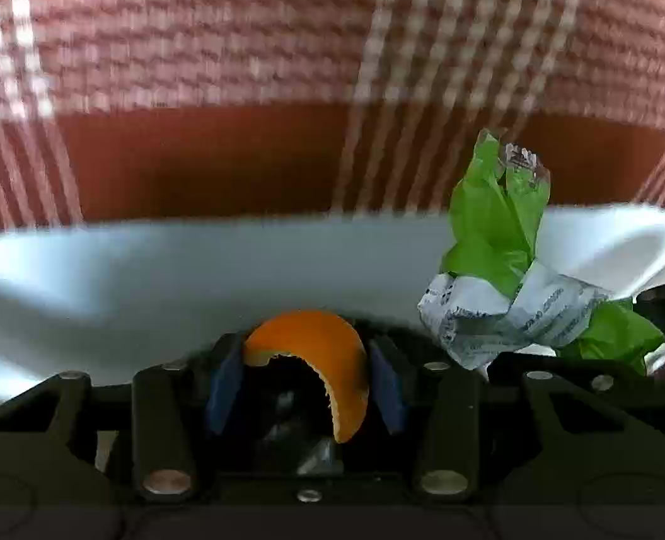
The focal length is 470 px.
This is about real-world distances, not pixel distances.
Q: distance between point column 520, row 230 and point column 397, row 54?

Around 8.0 cm.

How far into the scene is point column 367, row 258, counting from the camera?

Around 37.8 cm.

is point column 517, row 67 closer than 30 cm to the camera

Yes.

